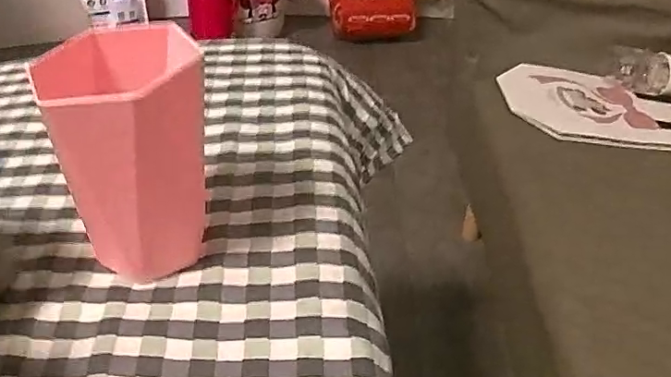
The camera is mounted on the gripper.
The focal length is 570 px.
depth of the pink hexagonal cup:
7.3 inches
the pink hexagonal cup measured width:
2.1 inches
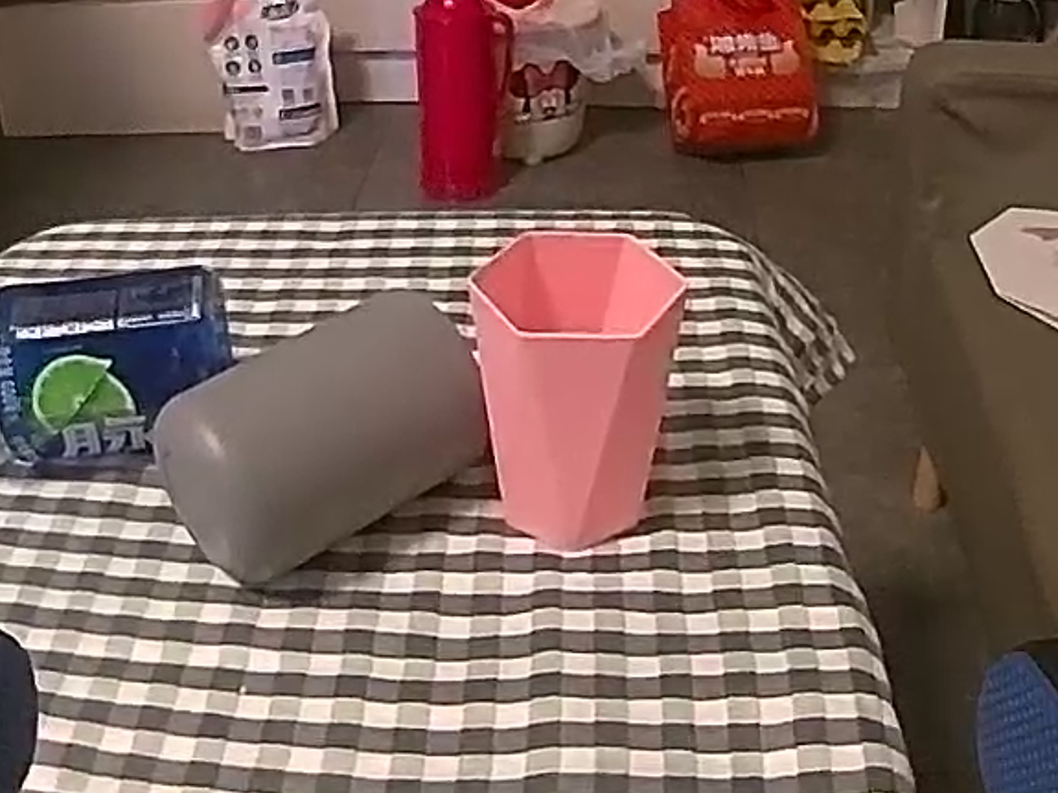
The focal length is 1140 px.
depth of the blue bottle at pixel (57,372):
15.5 inches
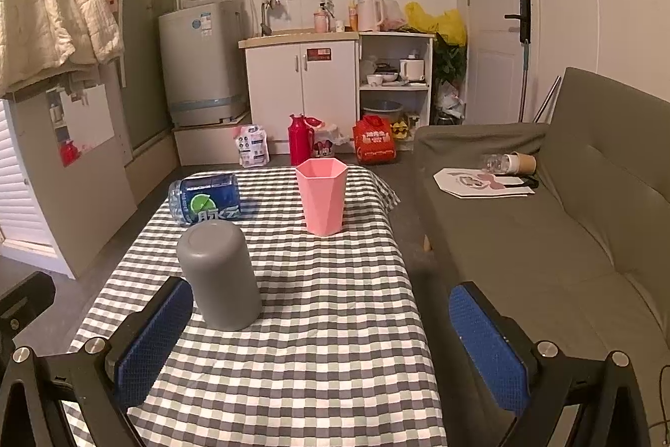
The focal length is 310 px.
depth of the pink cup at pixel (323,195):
15.4 inches
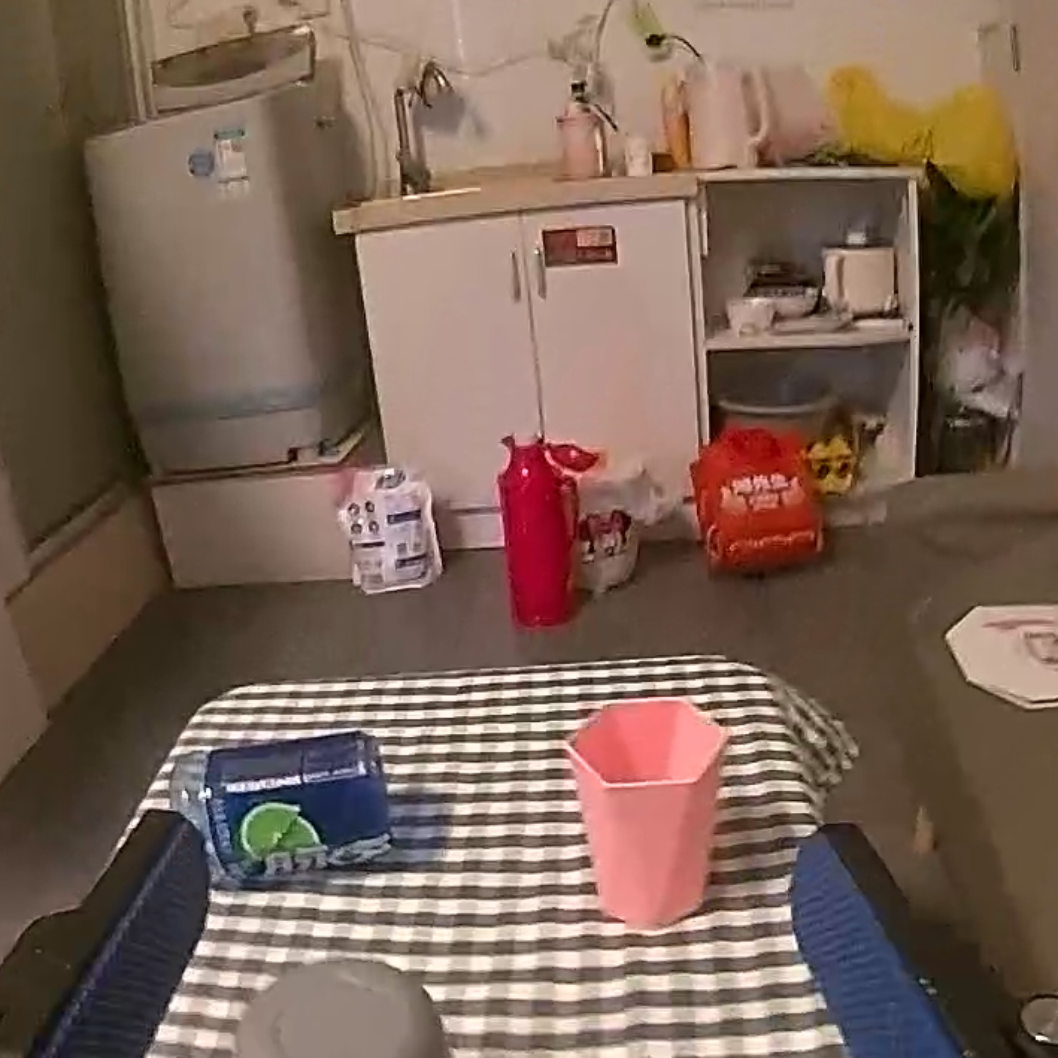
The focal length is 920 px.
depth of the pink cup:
16.5 inches
